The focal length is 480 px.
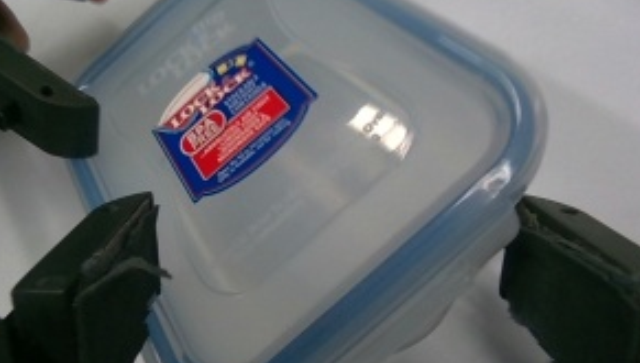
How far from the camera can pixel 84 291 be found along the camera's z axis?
0.06 metres

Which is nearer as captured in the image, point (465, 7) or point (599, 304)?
point (599, 304)

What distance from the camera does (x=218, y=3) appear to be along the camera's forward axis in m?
0.14

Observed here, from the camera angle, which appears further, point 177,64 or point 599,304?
point 177,64

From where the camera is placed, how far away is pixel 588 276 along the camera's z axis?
0.07 meters

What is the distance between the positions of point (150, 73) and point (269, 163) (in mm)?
53

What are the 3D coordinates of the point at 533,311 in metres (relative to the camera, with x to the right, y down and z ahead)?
(0.037, 0.023, 0.084)

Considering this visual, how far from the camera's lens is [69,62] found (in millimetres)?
248

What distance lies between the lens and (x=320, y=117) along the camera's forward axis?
0.10 meters

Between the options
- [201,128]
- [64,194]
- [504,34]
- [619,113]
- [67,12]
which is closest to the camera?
[201,128]

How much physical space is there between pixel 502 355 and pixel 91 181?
11.4cm

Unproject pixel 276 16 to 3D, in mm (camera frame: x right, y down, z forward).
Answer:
(-12, -43, 124)

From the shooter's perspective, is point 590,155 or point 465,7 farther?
point 465,7

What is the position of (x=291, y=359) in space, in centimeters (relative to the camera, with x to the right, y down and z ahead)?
(-0.5, 3.2, 8.6)

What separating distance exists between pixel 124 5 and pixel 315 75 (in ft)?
0.63

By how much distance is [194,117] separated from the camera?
0.391ft

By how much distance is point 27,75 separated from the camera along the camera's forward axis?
10.9 cm

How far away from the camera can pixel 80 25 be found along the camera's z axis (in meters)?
0.26

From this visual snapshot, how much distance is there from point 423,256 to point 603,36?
10.9 cm

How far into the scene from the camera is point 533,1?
0.543 ft

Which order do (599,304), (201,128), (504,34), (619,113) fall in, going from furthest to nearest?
(504,34)
(619,113)
(201,128)
(599,304)

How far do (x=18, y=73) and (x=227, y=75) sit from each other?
4.9cm

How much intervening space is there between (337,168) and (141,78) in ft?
0.23
